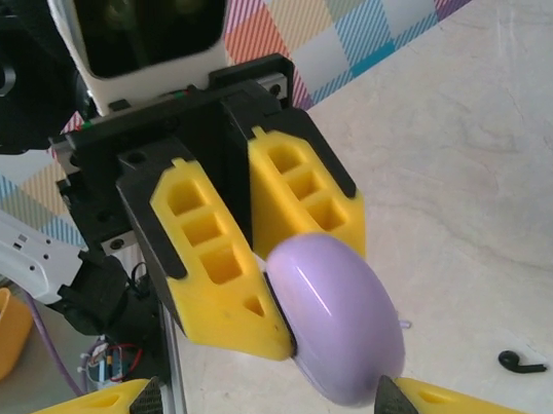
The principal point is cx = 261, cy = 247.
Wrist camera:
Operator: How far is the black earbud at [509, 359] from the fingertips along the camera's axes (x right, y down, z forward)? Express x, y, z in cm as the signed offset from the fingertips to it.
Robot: (20.0, 5.5, 23.3)
